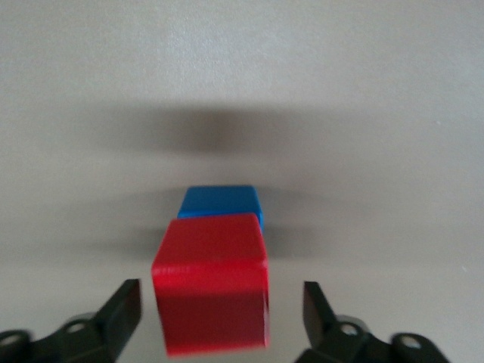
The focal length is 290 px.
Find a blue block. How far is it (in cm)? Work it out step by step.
Position in the image: (221, 201)
Endpoints: (184, 197), (261, 209)
Size in the image = √((261 - 184)² + (209 - 197)²) = 78 px
Actual size ≈ 5.1 cm
Distance from the camera = focal length · actual size / size in the image = 290 · 5.1 / 78 = 19.0 cm
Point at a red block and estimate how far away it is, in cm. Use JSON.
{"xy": [212, 290], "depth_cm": 12.4}
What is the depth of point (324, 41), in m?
0.186
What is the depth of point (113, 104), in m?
0.190
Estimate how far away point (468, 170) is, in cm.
21.9
